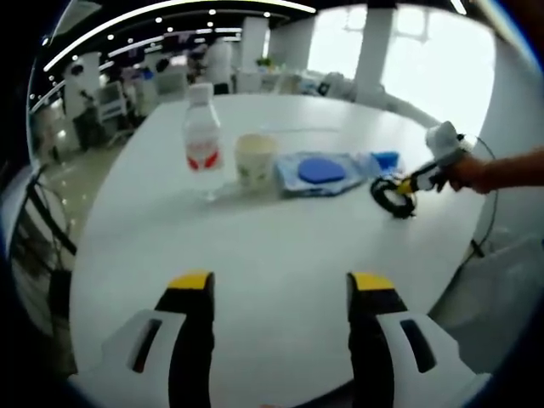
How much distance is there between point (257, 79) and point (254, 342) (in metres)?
3.12

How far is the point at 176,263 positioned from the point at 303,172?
10.36 inches

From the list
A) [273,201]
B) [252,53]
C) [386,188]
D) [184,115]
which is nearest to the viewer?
[273,201]

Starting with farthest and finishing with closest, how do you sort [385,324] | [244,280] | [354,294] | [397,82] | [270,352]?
1. [397,82]
2. [244,280]
3. [270,352]
4. [354,294]
5. [385,324]

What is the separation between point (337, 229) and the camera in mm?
261

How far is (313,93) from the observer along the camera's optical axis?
2.35 metres

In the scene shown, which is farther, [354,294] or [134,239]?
[134,239]

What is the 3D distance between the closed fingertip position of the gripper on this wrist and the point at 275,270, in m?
0.09

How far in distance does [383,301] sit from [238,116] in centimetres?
64.8

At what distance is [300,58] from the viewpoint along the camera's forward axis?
12.199ft

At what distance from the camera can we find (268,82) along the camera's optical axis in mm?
2510

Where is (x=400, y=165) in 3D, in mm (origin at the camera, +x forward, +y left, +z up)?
(476, -388, 110)

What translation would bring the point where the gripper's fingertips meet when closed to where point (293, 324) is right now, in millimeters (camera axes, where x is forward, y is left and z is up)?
(32, -17, -79)

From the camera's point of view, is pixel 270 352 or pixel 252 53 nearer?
pixel 270 352

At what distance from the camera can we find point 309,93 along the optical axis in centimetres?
241.3

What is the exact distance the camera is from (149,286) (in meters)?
0.16

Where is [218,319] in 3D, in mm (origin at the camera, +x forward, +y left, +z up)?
(150, 63, -123)

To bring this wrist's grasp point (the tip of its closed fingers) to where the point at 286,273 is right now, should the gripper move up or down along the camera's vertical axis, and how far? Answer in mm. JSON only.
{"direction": "down", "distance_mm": 36}

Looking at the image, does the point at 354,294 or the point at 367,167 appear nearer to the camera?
the point at 354,294

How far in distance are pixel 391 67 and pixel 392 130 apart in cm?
219.9

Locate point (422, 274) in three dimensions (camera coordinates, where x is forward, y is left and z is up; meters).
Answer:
(0.204, -0.231, -0.119)

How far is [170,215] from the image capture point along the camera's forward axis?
0.785 ft

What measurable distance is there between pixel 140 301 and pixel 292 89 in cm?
346.7

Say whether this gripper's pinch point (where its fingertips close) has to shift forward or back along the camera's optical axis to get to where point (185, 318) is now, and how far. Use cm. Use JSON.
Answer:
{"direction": "back", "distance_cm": 6.4}

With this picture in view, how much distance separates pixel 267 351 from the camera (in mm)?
131

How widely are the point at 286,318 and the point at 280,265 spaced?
6.6cm

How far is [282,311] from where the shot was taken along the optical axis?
16.6 cm
